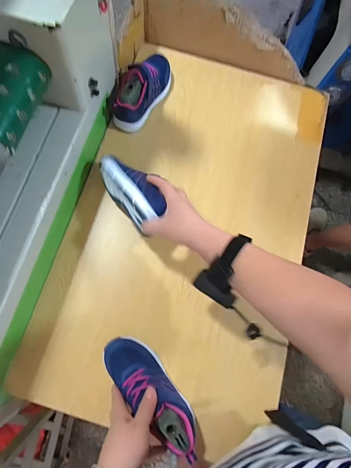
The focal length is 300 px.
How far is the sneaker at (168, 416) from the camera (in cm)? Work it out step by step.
Opposite edges: (114, 339), (195, 461)
Physical size across the line of sight ≈ 23.9 cm
Apparent size = sqrt((195 - 114)^2 + (461 - 339)^2) = 146 px
Distance = focal length * physical size / apparent size = 300 * 23.9 / 146 = 49.1 cm
